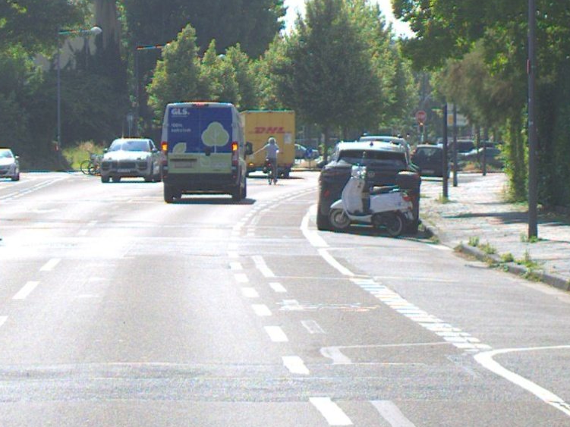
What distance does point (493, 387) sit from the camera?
52.7 ft

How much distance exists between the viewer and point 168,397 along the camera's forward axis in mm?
15224

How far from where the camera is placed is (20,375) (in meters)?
16.6

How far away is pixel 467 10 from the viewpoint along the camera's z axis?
2146 inches

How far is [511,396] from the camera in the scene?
15.5m

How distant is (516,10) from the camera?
52722mm

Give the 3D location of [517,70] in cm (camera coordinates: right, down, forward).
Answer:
(521, -320, 5862)

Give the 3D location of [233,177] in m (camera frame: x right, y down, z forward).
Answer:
(-1.33, -0.94, 67.20)

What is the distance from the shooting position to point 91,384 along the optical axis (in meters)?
16.1

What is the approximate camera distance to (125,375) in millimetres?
16581

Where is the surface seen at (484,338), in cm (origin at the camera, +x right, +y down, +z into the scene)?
(155, 97, 2037)

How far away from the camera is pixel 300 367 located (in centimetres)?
1748
